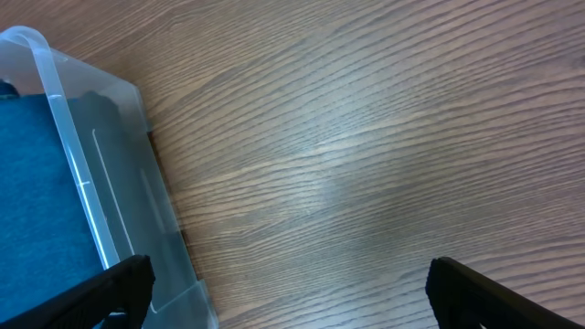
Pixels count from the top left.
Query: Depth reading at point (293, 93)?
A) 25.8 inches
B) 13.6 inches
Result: B
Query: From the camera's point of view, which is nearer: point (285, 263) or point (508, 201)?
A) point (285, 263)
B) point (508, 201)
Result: B
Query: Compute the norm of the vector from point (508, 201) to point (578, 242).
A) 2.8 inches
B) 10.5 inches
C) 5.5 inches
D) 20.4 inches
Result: A
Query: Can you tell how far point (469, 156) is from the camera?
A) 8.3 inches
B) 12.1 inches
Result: B
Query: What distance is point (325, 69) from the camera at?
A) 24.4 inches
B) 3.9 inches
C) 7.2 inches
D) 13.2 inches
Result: D
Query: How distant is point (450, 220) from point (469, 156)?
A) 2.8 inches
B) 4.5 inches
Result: A
